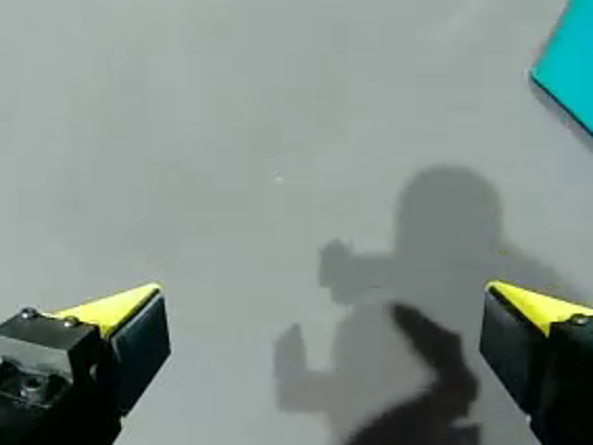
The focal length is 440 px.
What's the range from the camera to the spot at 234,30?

36.2 cm.

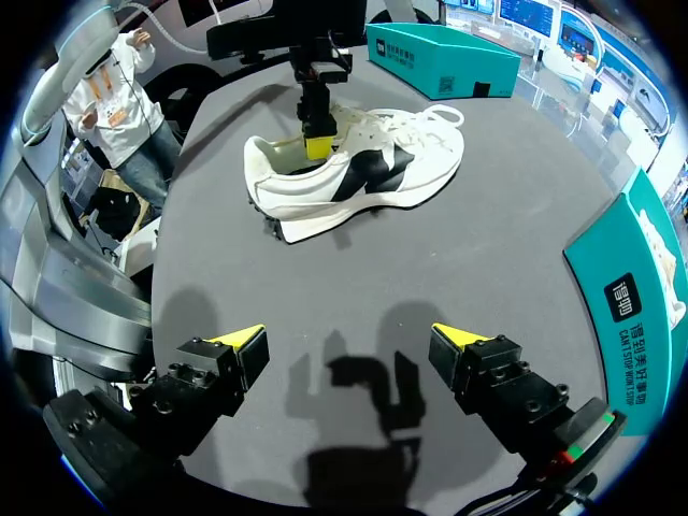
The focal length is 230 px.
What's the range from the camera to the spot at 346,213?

27.3 cm.

